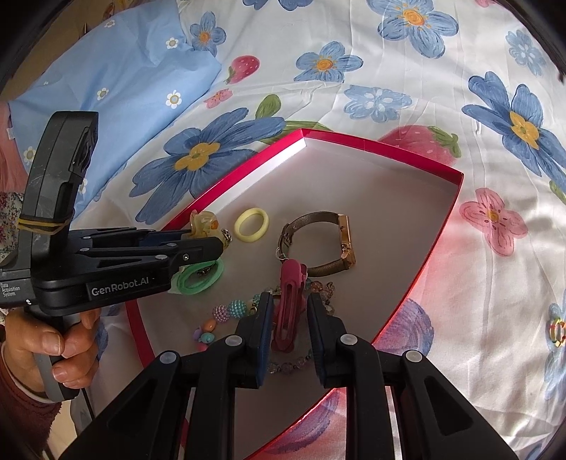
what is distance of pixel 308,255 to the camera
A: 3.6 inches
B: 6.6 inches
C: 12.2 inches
B
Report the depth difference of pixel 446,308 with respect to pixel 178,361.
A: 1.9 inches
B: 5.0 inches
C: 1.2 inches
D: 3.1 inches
A
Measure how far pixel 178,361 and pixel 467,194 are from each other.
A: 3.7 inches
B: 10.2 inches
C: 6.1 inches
B
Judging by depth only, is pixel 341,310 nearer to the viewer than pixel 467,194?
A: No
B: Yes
B
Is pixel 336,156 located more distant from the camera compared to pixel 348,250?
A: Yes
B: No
A
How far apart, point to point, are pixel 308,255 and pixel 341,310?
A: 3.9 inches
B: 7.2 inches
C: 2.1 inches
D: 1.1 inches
C
